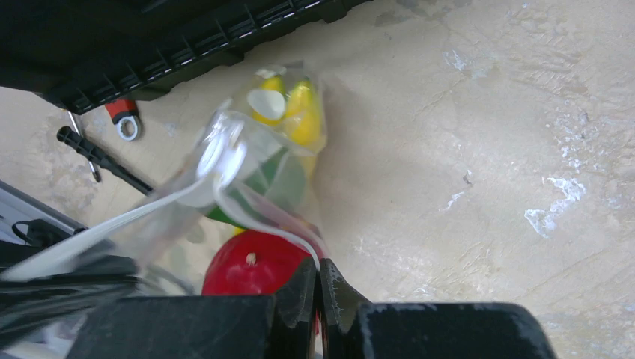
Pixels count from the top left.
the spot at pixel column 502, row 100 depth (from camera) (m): 0.302
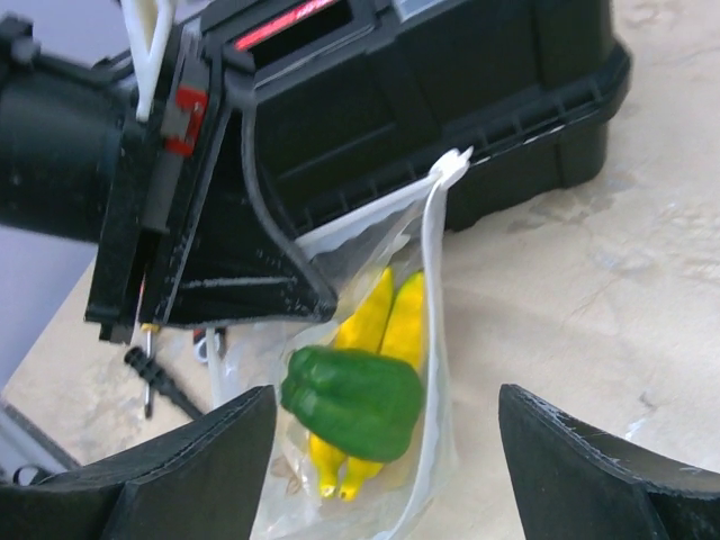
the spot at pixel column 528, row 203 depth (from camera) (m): 0.435
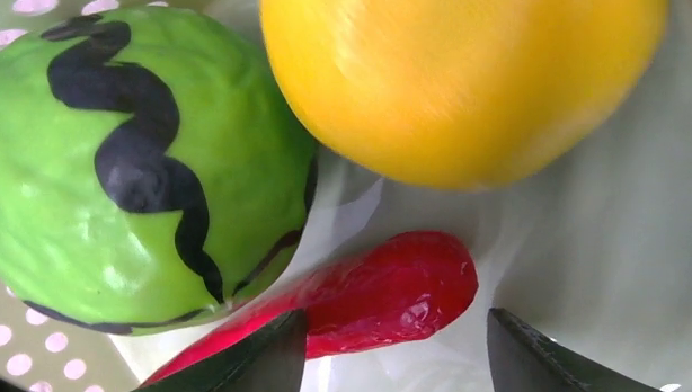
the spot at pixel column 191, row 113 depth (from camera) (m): 0.107
